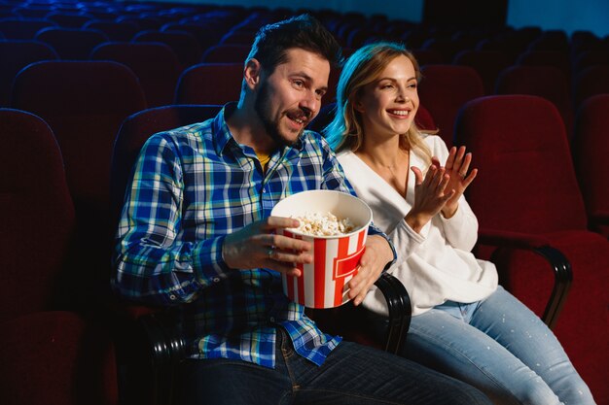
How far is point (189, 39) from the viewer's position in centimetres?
423

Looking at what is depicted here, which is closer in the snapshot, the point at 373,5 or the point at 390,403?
the point at 390,403

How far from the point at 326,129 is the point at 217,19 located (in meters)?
6.66

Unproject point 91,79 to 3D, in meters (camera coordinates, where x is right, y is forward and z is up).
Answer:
(-0.73, 2.13, 0.42)

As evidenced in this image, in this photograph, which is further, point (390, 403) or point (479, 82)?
point (479, 82)

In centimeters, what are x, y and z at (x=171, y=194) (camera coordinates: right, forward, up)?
(-27, 128, 2)

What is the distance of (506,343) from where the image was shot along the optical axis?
5.02ft

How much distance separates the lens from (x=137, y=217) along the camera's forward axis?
1.24 meters

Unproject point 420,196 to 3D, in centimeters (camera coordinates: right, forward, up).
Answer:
(27, 147, 1)

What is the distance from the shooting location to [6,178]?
1.33m

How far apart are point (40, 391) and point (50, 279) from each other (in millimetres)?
271

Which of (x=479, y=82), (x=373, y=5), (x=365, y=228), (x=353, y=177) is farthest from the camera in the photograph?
(x=373, y=5)

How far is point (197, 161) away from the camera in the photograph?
1.31 m

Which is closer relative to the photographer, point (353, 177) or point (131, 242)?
point (131, 242)

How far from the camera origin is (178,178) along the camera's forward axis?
4.23ft

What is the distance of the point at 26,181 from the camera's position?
4.39 ft

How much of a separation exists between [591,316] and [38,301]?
5.08 ft

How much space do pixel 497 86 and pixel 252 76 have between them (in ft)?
7.50

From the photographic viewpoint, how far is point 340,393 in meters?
1.24

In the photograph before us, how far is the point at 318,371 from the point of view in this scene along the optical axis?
50.6 inches

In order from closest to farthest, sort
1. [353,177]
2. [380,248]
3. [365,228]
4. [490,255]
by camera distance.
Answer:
[365,228]
[380,248]
[353,177]
[490,255]

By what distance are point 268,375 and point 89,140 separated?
120cm

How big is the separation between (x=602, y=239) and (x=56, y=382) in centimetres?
163
